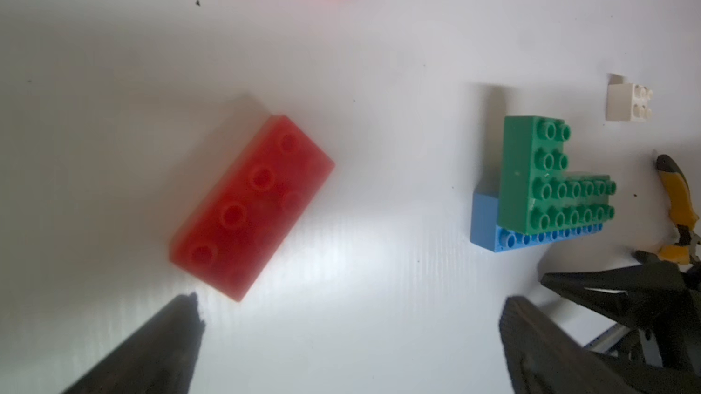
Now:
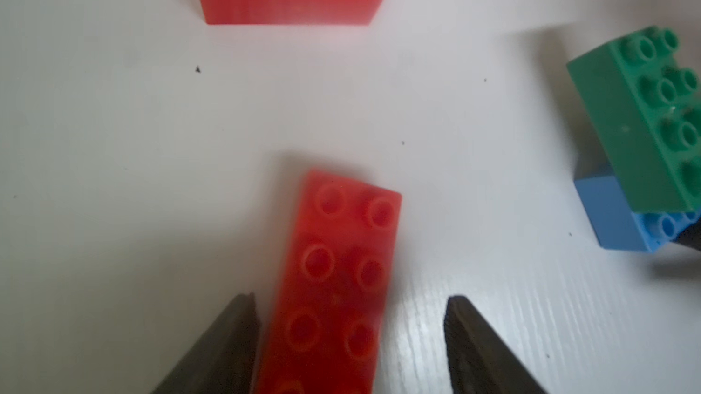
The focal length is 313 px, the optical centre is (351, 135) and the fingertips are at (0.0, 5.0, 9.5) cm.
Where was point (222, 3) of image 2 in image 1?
out of view
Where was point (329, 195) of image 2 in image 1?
[288, 138]
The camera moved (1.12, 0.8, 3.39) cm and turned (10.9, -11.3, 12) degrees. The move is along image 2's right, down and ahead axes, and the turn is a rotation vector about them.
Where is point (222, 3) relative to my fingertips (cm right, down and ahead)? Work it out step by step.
Match in image 1: out of view, so can't triangulate
Estimated depth ≈ 10.3 cm
Right of the camera ≈ -4.3 cm
Down from the camera ≈ -4.1 cm
Offset = (right, down, depth) − fingertips = (-4.3, -4.1, 10.3) − (0.0, 5.0, 9.5) = (-4.3, -9.1, 0.8) cm
Between the fingers? no
